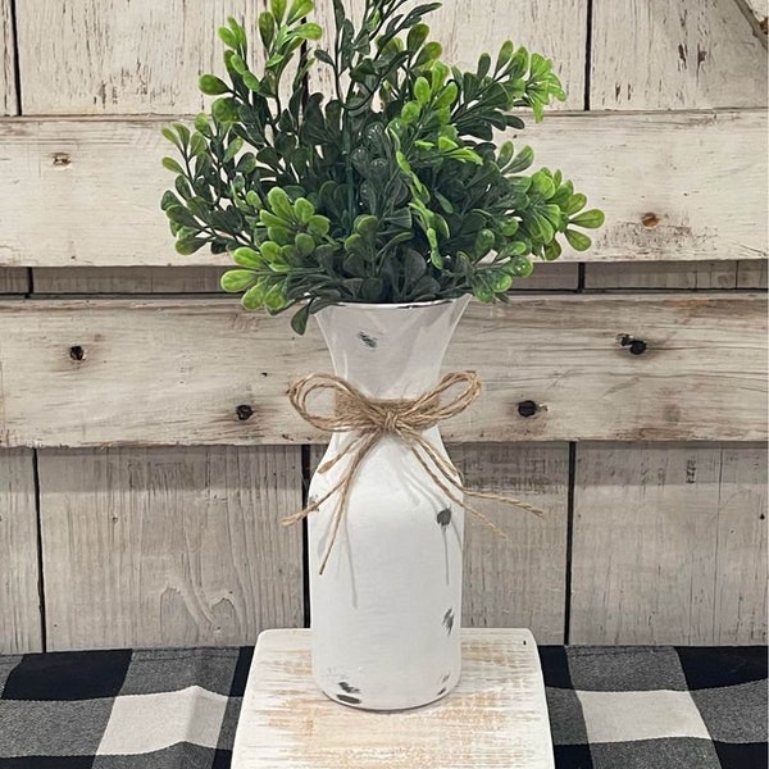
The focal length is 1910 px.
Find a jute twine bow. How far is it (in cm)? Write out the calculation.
Location: (397, 426)
Endpoints: (292, 405), (544, 513)
Apparent size = sqrt((544 - 292)^2 + (513 - 405)^2) = 274 px
Real size: about 14.1 cm
Distance = focal length * real size / apparent size = 1910 * 14.1 / 274 = 98.3 cm
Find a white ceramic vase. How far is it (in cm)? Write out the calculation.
Location: (388, 524)
Endpoints: (385, 709), (388, 305)
Apparent size = sqrt((388 - 385)^2 + (709 - 305)^2) = 404 px
Real size: about 20.9 cm
Distance = focal length * real size / apparent size = 1910 * 20.9 / 404 = 98.8 cm
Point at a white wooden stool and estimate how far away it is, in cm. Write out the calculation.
Location: (399, 737)
Endpoints: (240, 719), (545, 709)
Apparent size = sqrt((545 - 240)^2 + (719 - 709)^2) = 305 px
Real size: about 16.1 cm
Distance = focal length * real size / apparent size = 1910 * 16.1 / 305 = 100.8 cm
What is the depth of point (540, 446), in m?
1.227
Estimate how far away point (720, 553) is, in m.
1.247
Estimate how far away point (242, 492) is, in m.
1.237
